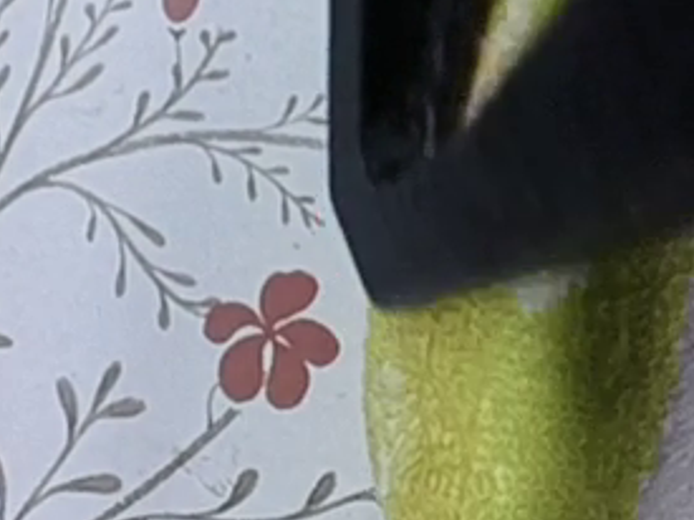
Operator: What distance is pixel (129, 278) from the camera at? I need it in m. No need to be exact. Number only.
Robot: 0.12
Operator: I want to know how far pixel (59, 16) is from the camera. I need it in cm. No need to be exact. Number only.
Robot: 11
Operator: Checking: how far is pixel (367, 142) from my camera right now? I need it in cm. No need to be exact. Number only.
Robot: 7
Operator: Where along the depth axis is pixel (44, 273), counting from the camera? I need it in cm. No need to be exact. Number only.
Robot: 12
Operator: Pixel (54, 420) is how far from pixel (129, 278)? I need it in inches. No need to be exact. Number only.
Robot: 1
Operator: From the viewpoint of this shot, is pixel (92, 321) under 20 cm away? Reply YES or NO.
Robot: YES
